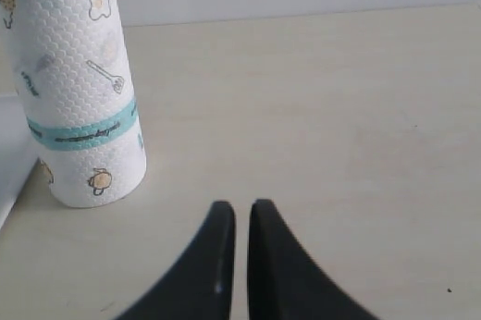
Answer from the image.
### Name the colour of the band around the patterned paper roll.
Teal

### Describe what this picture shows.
A patterned white paper towel roll with a teal band stands at the left of a mostly bare beige tabletop, with two dark gripper fingers in the foreground.

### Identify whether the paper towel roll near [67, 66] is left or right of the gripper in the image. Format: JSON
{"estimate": "left"}

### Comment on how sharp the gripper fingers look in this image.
The gripper fingers look blurry and out of focus.

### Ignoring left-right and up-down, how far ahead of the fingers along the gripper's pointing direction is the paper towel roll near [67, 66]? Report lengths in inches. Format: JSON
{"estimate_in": 7.7}

